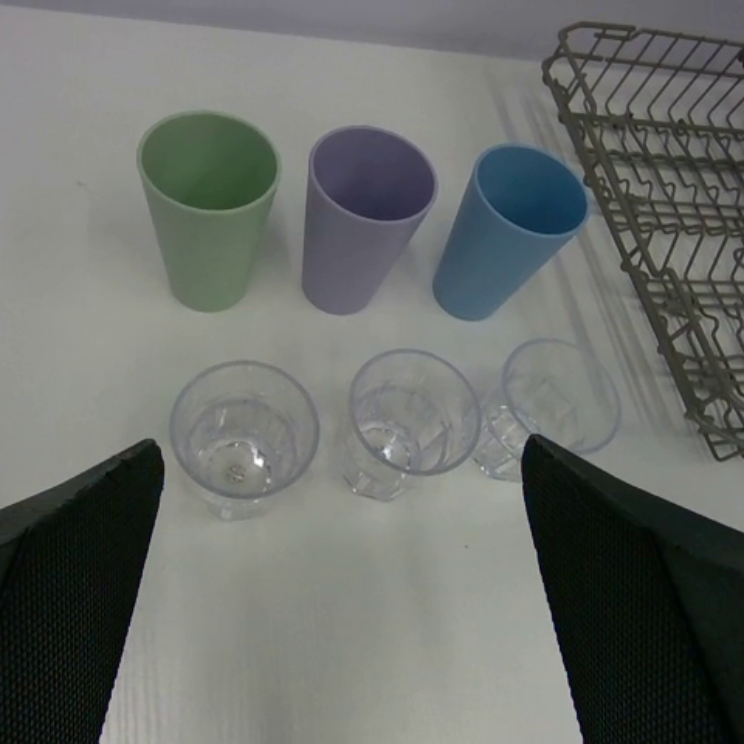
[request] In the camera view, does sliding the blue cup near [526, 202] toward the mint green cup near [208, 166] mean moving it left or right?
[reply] left
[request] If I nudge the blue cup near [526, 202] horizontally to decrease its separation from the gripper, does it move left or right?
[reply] left
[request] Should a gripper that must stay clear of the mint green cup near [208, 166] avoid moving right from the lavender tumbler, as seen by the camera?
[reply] no
